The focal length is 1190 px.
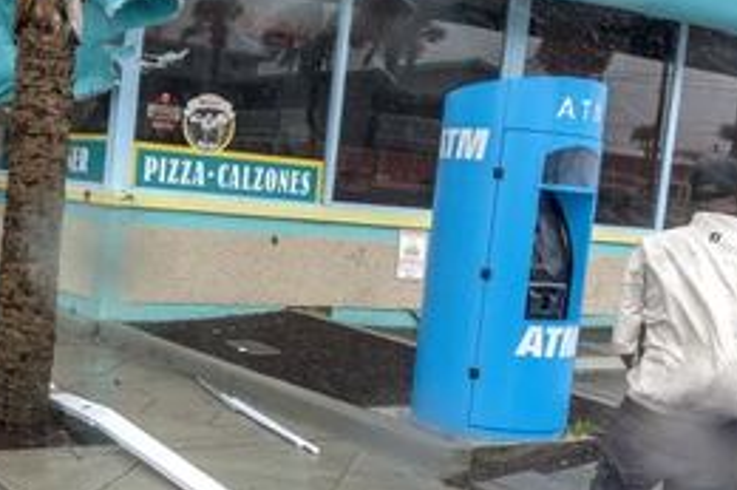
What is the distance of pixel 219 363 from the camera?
8.23 m

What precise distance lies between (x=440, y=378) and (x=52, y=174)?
2.48 metres

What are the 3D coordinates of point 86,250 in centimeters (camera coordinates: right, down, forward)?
(-234, 4, 969)

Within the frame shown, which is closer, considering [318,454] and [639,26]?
[318,454]

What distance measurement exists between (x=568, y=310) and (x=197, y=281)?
155 inches

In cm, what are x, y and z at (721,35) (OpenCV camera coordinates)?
(387, -232, 1390)

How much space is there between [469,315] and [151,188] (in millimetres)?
3895

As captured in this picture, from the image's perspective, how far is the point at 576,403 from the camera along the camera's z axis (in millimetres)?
8383

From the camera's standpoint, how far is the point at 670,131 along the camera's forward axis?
44.7 ft

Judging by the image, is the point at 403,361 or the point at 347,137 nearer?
the point at 403,361

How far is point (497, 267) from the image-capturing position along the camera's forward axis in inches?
265

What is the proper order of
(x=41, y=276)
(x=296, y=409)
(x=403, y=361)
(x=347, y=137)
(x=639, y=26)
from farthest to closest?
(x=639, y=26), (x=347, y=137), (x=403, y=361), (x=296, y=409), (x=41, y=276)

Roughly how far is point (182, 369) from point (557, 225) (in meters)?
2.99

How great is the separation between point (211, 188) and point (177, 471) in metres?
4.59

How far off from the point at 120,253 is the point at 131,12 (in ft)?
6.59

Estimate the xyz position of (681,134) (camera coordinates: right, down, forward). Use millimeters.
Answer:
(3442, -1216, 13816)

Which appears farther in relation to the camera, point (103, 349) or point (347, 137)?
point (347, 137)

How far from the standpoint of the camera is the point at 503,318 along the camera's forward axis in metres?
6.74

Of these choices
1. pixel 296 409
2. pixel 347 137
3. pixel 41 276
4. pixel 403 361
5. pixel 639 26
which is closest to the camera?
pixel 41 276

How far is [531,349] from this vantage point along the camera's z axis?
680 centimetres

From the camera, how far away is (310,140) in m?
10.7

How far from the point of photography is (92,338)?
9.51 metres

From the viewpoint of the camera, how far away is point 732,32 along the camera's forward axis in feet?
43.0
